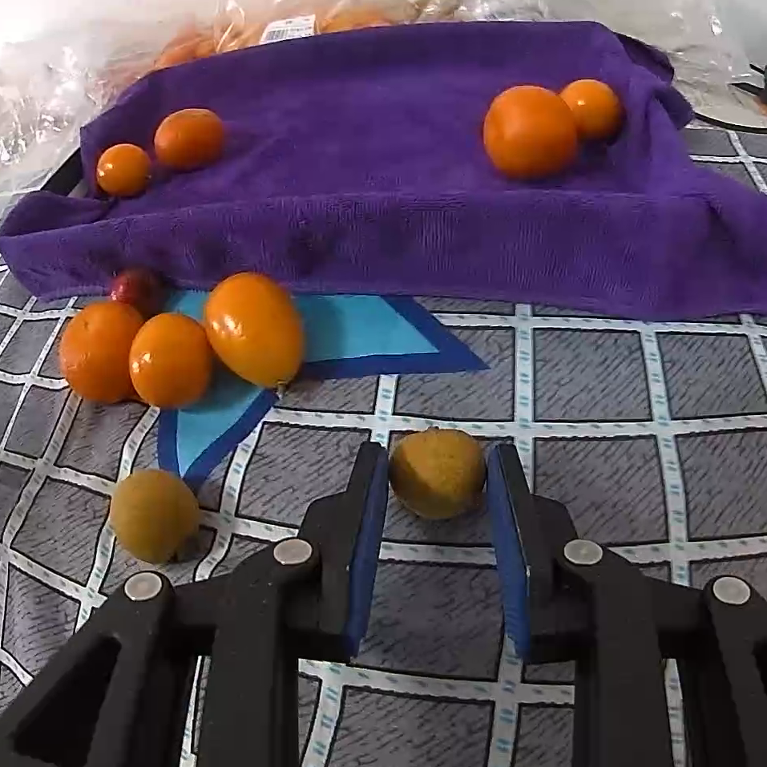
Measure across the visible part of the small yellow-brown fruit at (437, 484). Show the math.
Actual size: about 2.2 cm
Opposite edges: (437, 428), (437, 519)
Size in the image = 519 - 428 = 91 px
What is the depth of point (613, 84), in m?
0.221
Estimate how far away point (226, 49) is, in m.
0.356
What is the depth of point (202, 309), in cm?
17.9
